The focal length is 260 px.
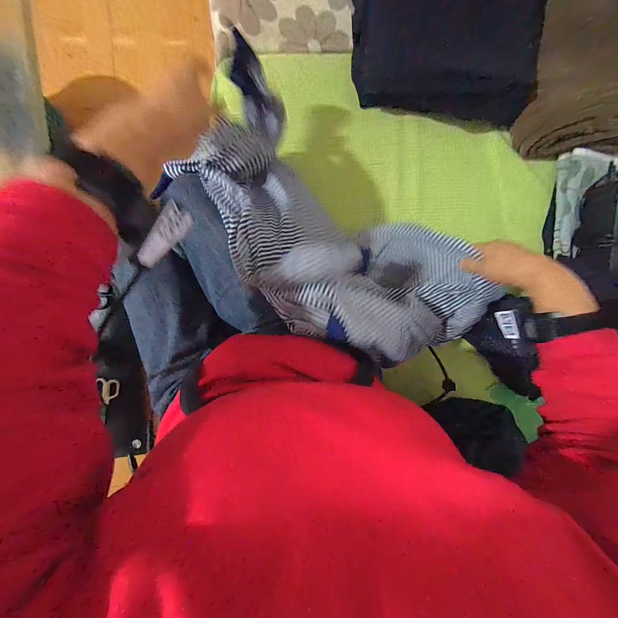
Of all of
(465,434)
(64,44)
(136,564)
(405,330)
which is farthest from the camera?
(64,44)

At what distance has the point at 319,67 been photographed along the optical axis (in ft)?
1.636

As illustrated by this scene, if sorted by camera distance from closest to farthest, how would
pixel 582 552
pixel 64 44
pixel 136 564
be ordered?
pixel 136 564, pixel 582 552, pixel 64 44

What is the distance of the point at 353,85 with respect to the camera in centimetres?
48.9

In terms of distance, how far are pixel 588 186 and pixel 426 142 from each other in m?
0.300

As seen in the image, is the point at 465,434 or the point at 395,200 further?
the point at 395,200

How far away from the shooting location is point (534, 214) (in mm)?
512

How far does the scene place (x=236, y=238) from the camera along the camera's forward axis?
0.367 metres

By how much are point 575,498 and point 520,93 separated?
60.1 cm

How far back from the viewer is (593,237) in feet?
1.588

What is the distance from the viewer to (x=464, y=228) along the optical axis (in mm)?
516

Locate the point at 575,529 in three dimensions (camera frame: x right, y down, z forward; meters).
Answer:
(0.172, 0.143, 0.171)

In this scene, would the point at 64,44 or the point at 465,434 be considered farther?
the point at 64,44

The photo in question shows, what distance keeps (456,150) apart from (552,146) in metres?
0.169

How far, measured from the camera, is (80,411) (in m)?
0.190

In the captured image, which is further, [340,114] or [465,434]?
[340,114]

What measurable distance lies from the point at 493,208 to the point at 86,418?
0.666 m

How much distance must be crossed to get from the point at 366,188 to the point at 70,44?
3.590 ft

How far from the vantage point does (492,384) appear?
0.535m

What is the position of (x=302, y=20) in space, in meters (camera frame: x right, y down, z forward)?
(-0.012, -0.533, 0.488)

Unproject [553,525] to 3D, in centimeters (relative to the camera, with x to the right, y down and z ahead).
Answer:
(15.9, 14.1, 17.2)

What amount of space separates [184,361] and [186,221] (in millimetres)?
235

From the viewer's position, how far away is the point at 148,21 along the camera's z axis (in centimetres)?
86.5
